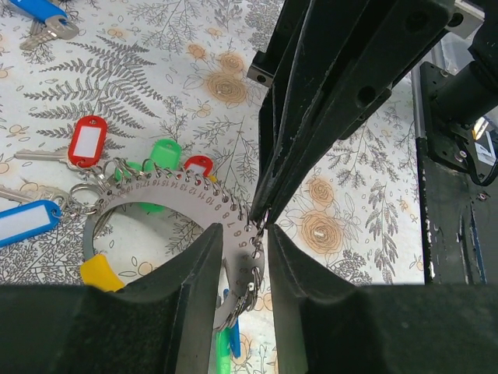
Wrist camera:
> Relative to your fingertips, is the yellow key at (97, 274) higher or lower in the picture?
lower
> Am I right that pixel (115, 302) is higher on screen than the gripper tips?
no
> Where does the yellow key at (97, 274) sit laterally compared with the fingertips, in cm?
8.7 cm left
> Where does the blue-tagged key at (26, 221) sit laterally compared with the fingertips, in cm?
13.9 cm left
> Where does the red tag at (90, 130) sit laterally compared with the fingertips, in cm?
12.0 cm left
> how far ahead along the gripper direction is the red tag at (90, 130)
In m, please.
0.104 m
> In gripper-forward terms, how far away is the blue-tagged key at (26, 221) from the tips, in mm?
26 mm
